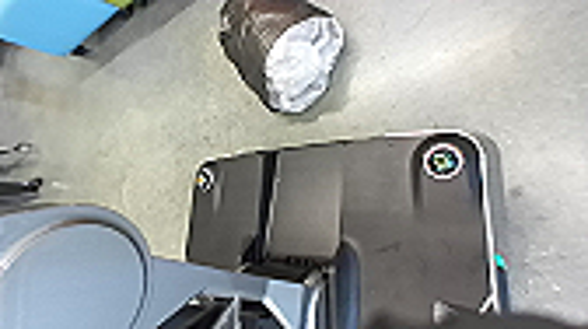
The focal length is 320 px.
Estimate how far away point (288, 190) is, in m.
0.688
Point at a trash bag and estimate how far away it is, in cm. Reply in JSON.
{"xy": [281, 36], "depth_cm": 77.7}
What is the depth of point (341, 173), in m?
0.630
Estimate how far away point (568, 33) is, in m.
0.646
